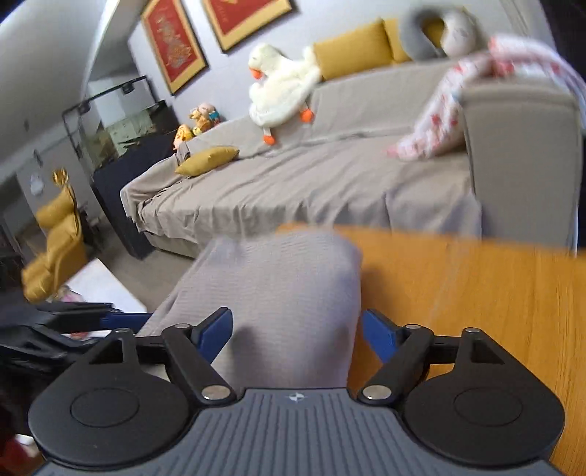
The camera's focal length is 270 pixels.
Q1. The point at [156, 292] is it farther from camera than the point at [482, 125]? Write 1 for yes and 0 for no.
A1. 1

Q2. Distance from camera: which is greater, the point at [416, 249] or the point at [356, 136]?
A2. the point at [356, 136]

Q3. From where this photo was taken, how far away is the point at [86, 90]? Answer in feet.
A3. 7.9 feet

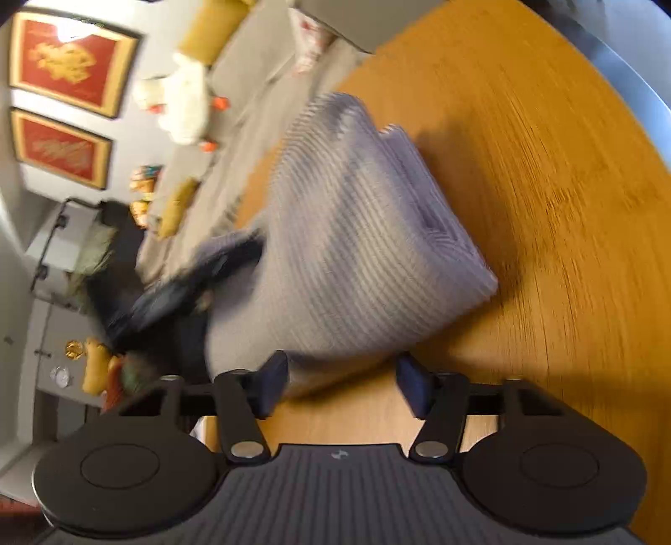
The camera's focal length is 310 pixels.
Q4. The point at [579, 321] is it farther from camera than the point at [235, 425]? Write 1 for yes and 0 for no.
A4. 1

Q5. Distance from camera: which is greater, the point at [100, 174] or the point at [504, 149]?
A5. the point at [100, 174]

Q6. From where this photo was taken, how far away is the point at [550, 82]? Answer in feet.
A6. 0.4 feet

